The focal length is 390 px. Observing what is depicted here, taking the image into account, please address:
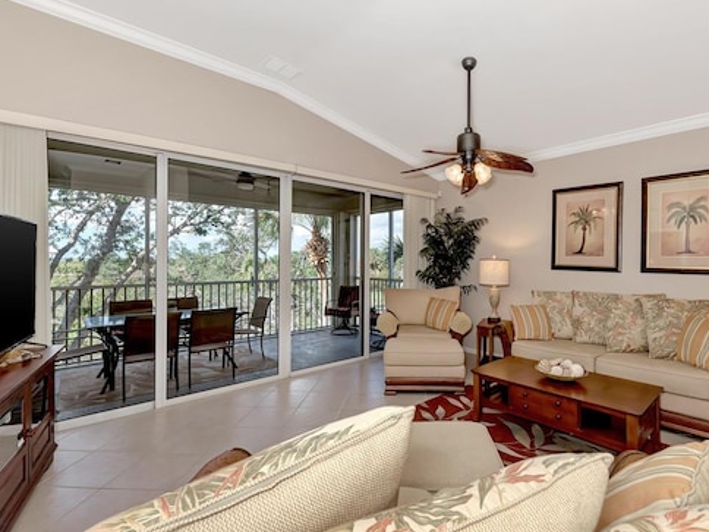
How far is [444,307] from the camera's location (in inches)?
174

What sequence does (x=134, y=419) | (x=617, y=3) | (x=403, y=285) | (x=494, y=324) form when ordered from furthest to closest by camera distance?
(x=403, y=285) → (x=494, y=324) → (x=134, y=419) → (x=617, y=3)

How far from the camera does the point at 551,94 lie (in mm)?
3369

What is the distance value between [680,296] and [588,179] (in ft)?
4.89

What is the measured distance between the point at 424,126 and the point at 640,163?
90.1 inches

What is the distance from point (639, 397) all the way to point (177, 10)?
4238 millimetres

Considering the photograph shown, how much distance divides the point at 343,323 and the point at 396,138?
246 cm

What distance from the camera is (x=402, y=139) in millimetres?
4785

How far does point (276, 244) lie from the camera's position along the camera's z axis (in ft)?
14.3

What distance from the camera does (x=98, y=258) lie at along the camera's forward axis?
3.46m

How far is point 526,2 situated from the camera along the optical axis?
2.48 meters

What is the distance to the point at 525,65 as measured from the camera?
121 inches

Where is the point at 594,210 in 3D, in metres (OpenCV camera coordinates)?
(2.61, -0.60, 3.91)

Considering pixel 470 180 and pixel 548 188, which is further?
pixel 548 188

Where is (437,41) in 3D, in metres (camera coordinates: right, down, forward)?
(0.68, -1.80, 3.02)

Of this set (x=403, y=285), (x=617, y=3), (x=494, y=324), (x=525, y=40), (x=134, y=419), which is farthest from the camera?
(x=403, y=285)

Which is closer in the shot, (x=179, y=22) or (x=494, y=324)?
(x=179, y=22)

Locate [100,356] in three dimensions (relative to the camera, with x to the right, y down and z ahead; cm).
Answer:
(-211, 76, 359)

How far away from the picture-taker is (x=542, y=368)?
8.92 feet

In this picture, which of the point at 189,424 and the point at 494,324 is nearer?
the point at 189,424

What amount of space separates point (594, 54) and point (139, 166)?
3893 mm

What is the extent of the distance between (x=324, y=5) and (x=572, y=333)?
3.65 meters

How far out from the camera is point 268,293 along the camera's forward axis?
14.3ft
